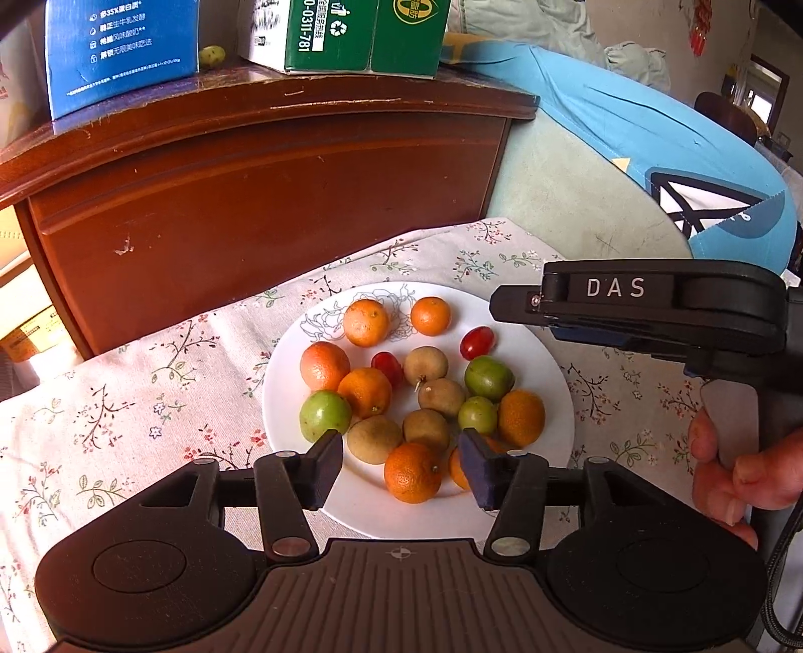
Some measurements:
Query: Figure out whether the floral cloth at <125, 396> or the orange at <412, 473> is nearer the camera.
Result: orange
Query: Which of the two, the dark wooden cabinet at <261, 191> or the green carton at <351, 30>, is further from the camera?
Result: dark wooden cabinet
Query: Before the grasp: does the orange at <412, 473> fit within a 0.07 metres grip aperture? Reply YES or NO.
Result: YES.
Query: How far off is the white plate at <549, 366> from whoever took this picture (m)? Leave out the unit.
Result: 0.261
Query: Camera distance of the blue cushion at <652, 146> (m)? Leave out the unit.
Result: 0.246
